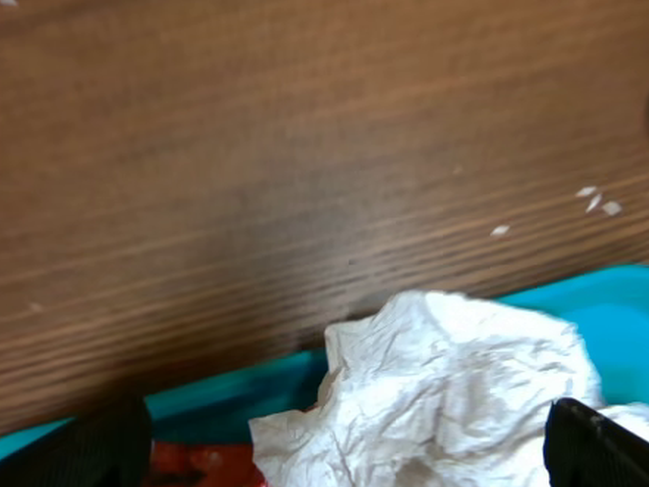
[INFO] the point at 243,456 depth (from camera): 14.9 centimetres
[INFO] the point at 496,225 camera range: 19.4 centimetres
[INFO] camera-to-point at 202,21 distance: 20.1 centimetres
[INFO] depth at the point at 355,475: 13.0 centimetres
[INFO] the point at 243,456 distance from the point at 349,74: 15.1 centimetres
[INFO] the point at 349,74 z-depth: 20.1 centimetres
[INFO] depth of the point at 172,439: 16.7 centimetres
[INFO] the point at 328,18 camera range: 20.5 centimetres
